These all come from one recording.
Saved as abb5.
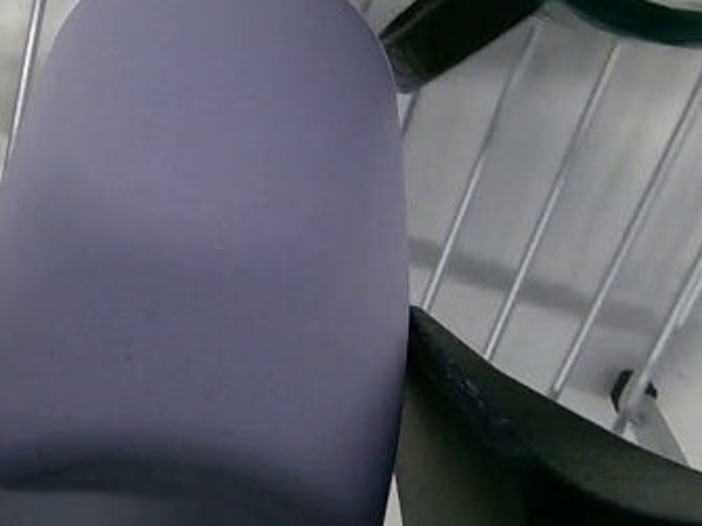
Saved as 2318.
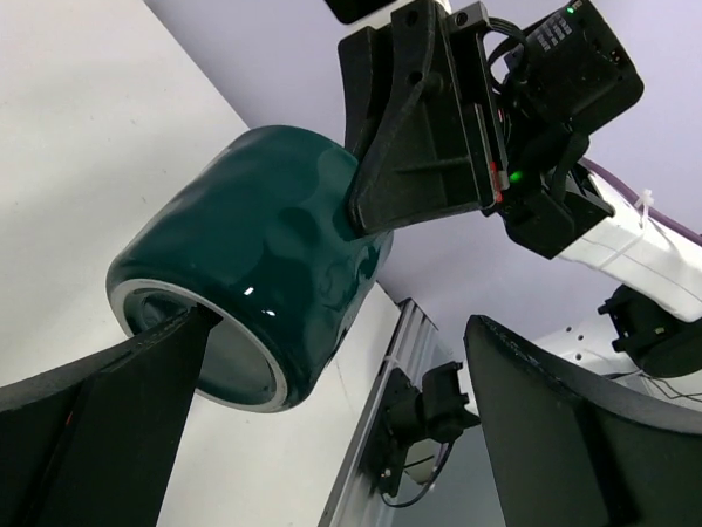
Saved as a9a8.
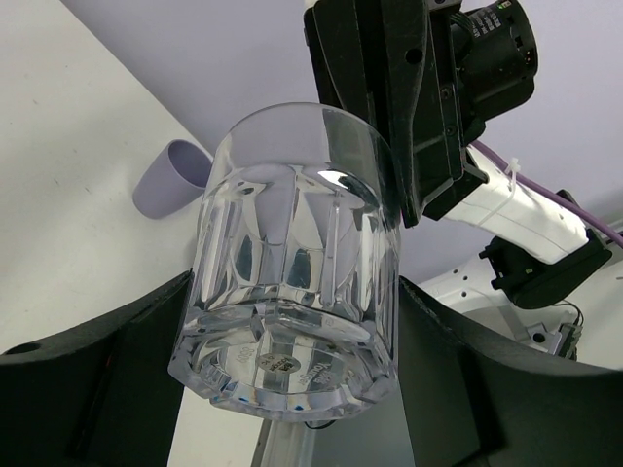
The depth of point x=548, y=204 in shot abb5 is 11.7 inches.
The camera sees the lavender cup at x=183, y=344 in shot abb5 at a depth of 3.7 inches.
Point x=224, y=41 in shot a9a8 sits 25.7 inches from the camera.
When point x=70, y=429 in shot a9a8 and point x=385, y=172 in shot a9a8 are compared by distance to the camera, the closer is point x=70, y=429 in shot a9a8.
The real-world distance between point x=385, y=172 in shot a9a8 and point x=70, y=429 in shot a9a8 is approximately 4.7 inches.
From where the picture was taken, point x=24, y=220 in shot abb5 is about 4.1 inches away.
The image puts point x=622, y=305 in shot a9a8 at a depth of 23.8 inches.
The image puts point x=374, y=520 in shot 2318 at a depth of 22.2 inches.
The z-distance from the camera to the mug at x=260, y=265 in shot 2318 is 5.5 inches.
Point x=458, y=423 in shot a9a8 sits 3.1 inches from the camera.
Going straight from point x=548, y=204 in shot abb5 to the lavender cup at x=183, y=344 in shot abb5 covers 8.8 inches.
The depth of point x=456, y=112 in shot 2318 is 8.4 inches.
